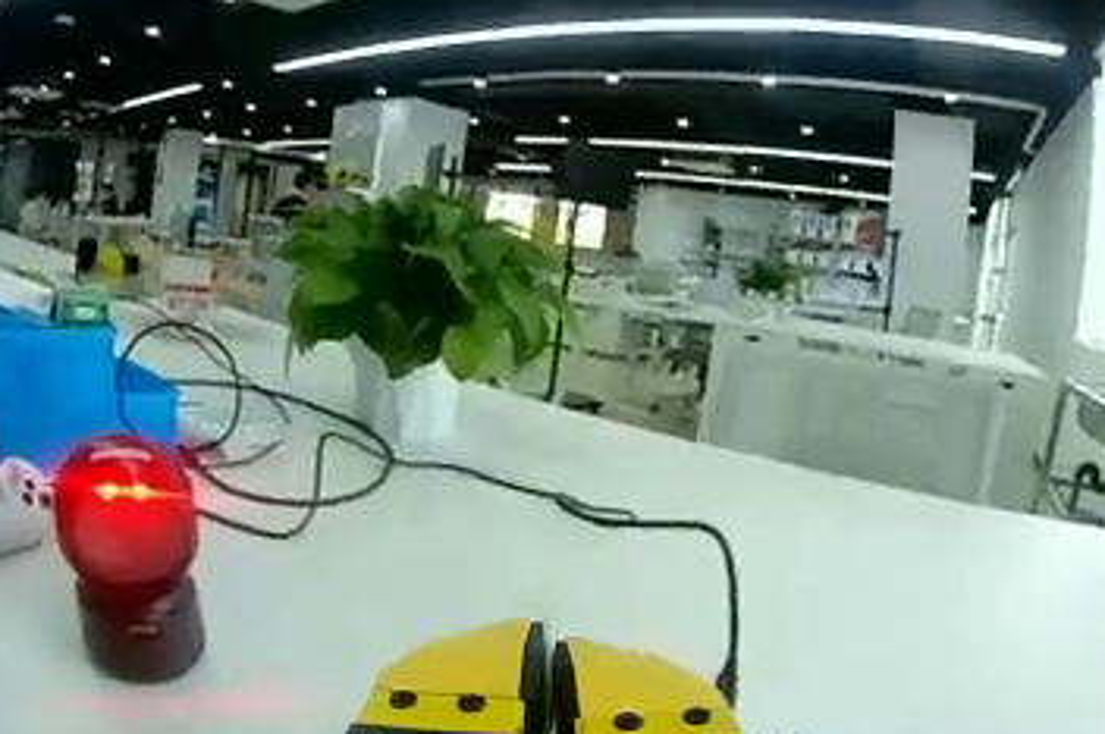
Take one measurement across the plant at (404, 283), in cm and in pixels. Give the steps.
True size: about 29.8 cm
Endpoints: (296, 283), (554, 283)
Apparent size = 554 - 296 = 258 px
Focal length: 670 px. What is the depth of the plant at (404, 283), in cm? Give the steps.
Distance from the camera = focal length * true size / apparent size = 670 * 29.8 / 258 = 77.4 cm
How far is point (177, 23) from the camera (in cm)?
448.4
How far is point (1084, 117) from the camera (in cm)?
330.2
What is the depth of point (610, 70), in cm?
494.3
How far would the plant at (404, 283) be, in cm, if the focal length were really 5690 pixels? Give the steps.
Distance from the camera = focal length * true size / apparent size = 5690 * 29.8 / 258 = 657.2 cm
